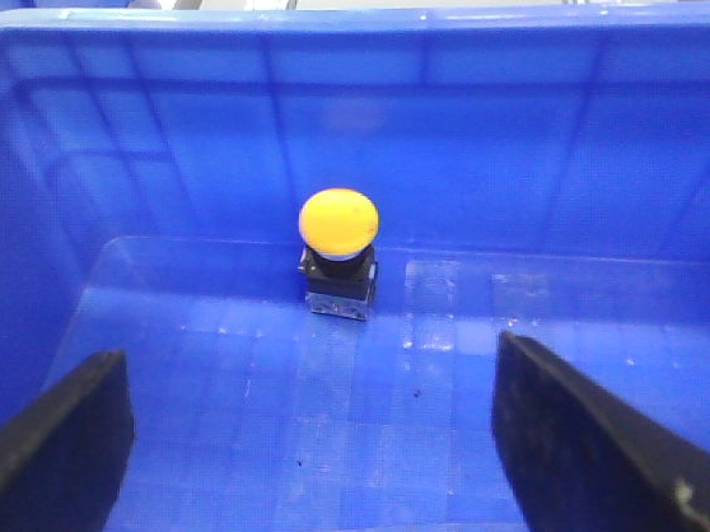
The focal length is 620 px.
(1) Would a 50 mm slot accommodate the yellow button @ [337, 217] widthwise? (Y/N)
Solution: Y
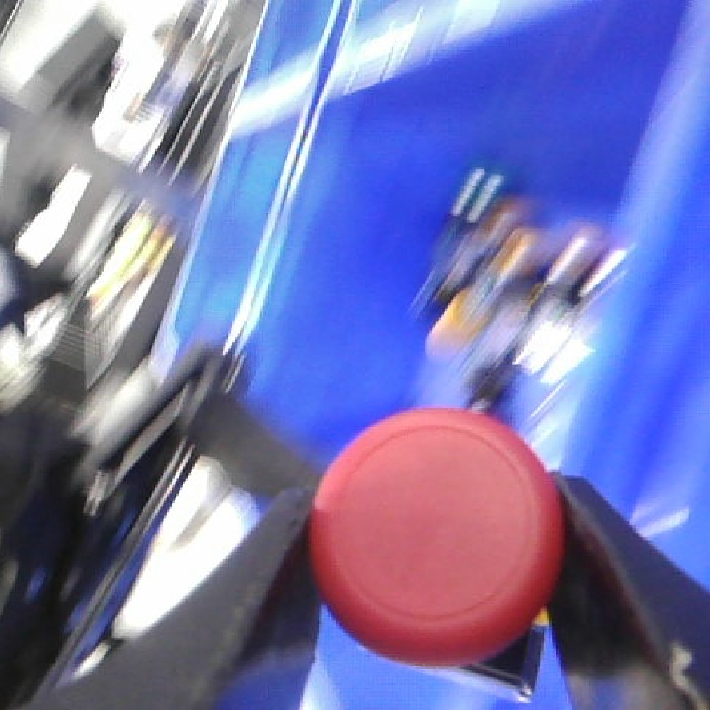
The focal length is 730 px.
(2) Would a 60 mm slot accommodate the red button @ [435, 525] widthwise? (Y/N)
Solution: Y
